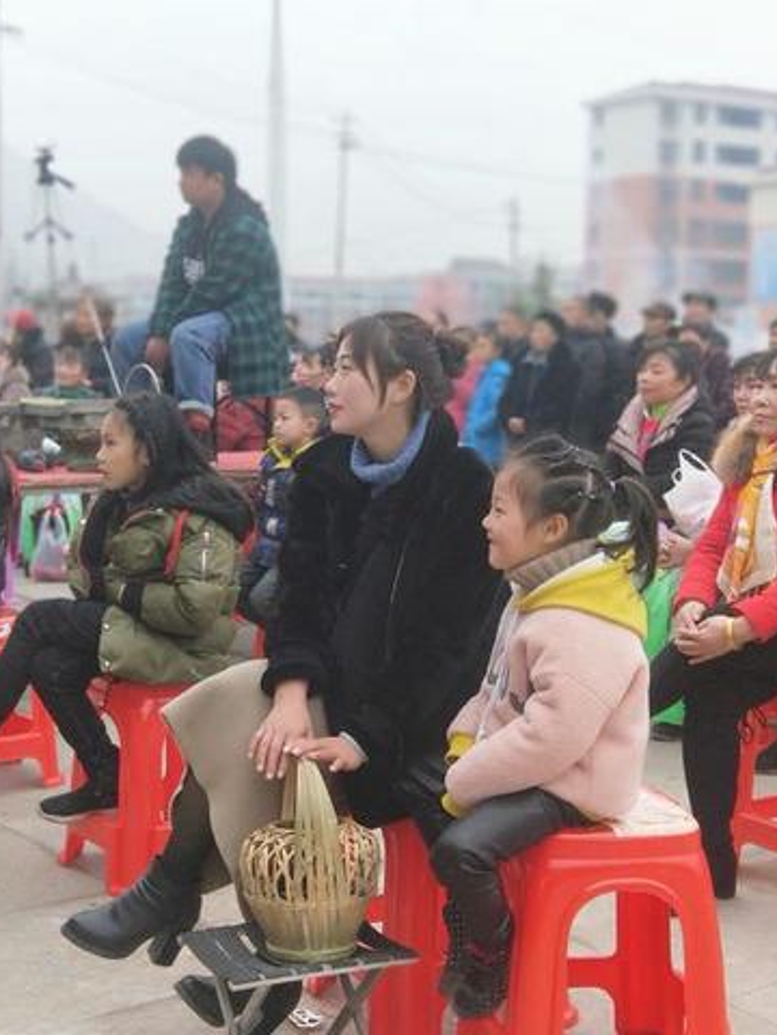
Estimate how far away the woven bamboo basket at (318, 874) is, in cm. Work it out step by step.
Endpoints: (309, 760), (309, 964)
True size ≈ 37.6 cm
Apparent size = 964 - 760 = 204 px
Focal length ≈ 1610 px
Depth = focal length · true size / apparent size = 1610 · 37.6 / 204 = 296.7 cm
